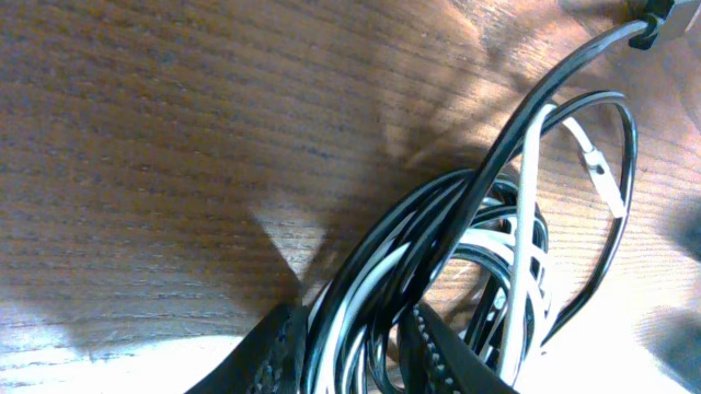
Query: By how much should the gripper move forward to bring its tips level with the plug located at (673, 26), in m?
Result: Roughly 0.065 m.
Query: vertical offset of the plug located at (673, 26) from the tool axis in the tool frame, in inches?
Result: Up: 2.8 in.
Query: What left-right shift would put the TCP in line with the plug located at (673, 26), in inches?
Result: Right: 4.4 in.
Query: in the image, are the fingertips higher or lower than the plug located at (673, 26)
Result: Lower.
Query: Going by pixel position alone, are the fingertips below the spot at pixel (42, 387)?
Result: No.
